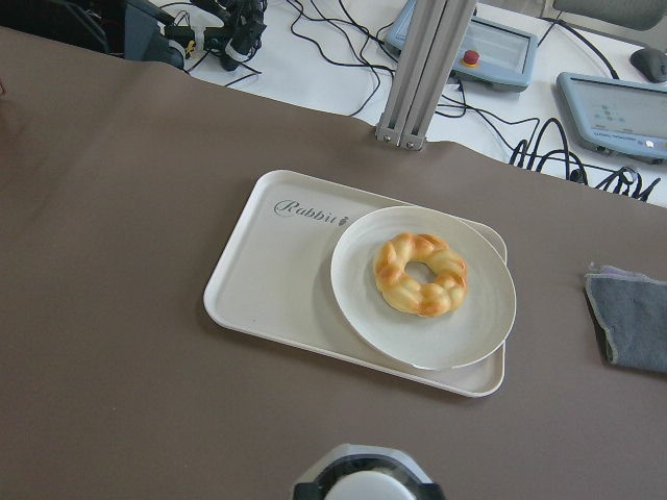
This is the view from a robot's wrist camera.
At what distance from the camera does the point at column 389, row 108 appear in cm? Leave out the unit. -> 62.4
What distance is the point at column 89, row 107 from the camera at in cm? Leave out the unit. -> 62.2
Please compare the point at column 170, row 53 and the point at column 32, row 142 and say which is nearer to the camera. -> point at column 32, row 142
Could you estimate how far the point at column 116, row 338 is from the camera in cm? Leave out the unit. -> 45.2
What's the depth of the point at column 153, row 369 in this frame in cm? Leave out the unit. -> 44.0
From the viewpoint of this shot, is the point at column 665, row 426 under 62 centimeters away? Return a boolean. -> True
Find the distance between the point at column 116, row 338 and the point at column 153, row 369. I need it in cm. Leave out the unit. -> 4.9
